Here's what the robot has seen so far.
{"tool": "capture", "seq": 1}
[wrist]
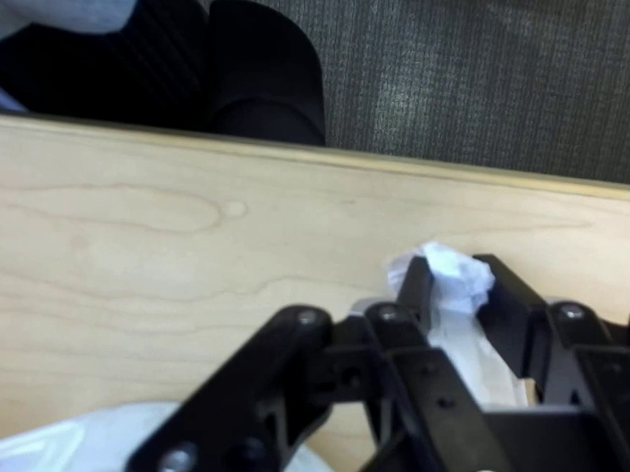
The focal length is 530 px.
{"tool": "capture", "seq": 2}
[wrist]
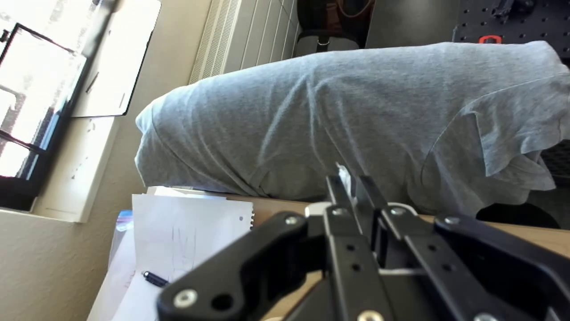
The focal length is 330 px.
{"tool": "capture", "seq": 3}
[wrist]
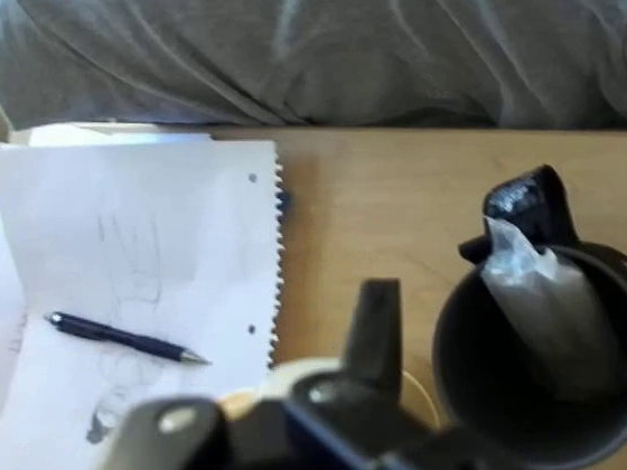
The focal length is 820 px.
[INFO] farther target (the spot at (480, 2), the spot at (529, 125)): the spot at (529, 125)
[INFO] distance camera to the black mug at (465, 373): 40.1 cm
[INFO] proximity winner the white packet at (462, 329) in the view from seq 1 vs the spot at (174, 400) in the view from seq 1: the white packet at (462, 329) in the view from seq 1
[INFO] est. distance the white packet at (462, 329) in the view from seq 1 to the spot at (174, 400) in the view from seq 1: 10.5 cm
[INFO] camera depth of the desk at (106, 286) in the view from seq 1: 16.9 cm
